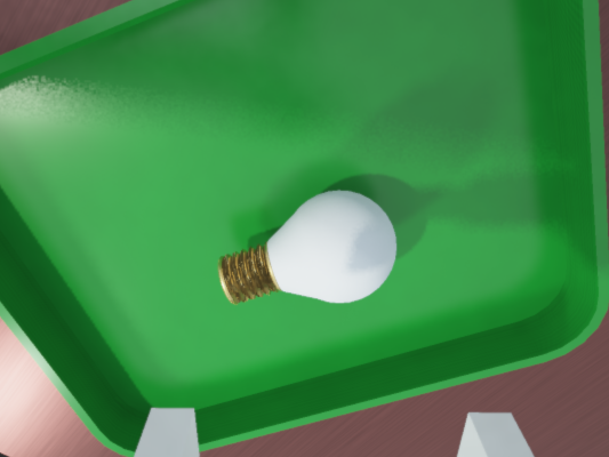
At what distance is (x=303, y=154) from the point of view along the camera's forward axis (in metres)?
0.23

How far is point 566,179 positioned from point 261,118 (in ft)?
0.50

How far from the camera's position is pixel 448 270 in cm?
26.3

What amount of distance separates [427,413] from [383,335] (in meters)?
0.08

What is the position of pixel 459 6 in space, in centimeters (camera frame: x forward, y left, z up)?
(20.6, -6.7, 9.6)

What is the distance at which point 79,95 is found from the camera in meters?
0.21

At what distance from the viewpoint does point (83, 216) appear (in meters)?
0.24

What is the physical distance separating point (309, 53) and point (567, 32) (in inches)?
4.20

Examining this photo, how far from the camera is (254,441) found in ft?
1.05

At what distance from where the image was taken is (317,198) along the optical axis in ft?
0.70

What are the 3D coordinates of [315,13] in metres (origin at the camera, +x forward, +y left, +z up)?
(0.205, -0.005, 0.093)

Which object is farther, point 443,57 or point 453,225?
point 453,225

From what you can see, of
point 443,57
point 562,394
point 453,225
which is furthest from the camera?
point 562,394

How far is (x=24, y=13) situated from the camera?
0.20 meters

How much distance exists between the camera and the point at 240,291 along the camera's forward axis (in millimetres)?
221

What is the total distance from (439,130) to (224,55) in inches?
4.23
